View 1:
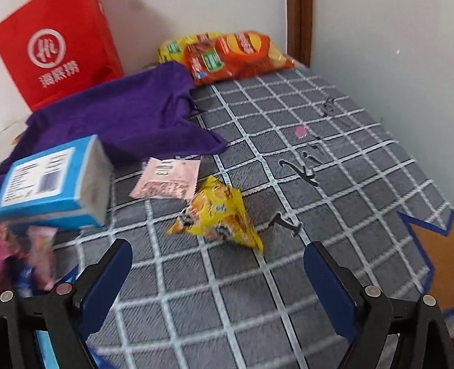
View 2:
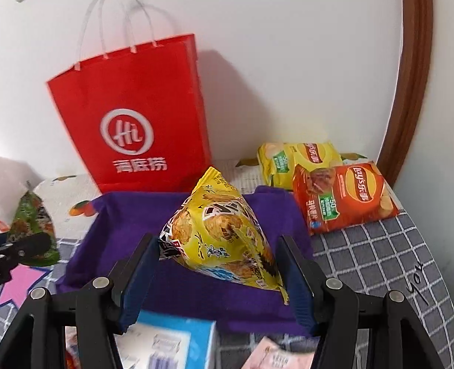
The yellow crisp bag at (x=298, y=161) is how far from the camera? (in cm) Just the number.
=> 40.1
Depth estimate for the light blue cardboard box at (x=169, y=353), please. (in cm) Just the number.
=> 17.7
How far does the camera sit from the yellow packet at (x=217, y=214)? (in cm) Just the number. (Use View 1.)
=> 16.4
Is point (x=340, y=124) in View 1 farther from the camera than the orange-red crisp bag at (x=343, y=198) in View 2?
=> No
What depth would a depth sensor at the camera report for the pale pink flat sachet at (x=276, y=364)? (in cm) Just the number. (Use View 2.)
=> 19.2
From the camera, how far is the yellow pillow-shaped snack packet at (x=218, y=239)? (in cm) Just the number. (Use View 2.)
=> 9.4
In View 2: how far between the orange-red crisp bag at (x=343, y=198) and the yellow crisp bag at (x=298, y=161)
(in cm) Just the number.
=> 11.0
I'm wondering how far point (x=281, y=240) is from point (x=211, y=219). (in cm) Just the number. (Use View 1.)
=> 6.6
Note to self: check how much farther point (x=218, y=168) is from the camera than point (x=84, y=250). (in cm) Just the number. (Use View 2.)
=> 18.7
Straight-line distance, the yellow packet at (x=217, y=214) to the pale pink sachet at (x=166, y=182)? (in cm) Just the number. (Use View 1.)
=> 8.1
